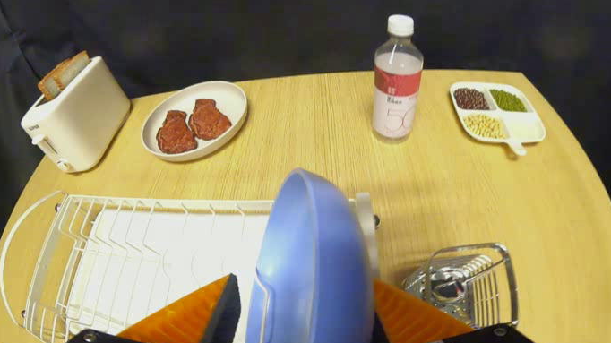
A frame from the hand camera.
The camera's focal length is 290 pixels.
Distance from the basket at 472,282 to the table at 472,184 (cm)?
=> 14.2 cm
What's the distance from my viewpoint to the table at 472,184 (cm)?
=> 32.3 cm
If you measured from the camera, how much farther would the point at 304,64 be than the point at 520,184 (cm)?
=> 28.1 cm
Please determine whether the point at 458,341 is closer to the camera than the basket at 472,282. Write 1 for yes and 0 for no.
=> 1
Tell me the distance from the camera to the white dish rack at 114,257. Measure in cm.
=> 30.0 cm
